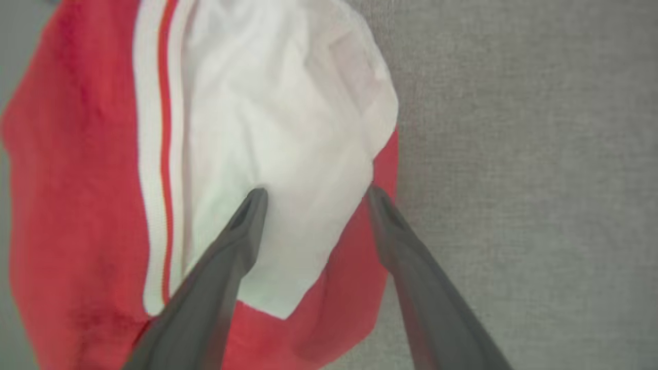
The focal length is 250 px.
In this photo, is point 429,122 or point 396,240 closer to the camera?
point 396,240

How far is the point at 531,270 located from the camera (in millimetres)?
119

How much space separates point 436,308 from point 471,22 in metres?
0.129

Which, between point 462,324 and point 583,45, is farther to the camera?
point 583,45

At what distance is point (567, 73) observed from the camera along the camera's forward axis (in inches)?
4.37

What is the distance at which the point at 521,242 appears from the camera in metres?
0.119

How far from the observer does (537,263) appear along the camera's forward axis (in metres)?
0.119

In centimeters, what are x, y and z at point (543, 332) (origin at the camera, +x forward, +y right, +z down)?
(12.1, 11.1, 7.9)

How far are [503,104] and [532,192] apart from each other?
4.5 centimetres

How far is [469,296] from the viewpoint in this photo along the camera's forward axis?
0.413ft

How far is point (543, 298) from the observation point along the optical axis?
4.70 inches

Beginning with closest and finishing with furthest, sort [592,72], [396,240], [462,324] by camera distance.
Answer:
[462,324] → [396,240] → [592,72]

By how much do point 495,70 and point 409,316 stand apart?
11.8cm

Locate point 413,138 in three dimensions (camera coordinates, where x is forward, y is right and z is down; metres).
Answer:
(0.125, 0.043, -0.020)

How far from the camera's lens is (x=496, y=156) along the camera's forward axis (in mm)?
119

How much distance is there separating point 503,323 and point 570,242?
2.04 inches

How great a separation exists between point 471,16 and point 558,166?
0.270ft

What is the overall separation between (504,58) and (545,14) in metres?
0.028

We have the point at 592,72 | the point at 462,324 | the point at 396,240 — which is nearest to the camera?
the point at 462,324

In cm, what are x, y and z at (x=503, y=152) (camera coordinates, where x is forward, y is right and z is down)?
(11.8, 8.4, -1.2)

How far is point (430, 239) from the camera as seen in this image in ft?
0.417

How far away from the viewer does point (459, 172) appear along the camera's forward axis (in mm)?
122
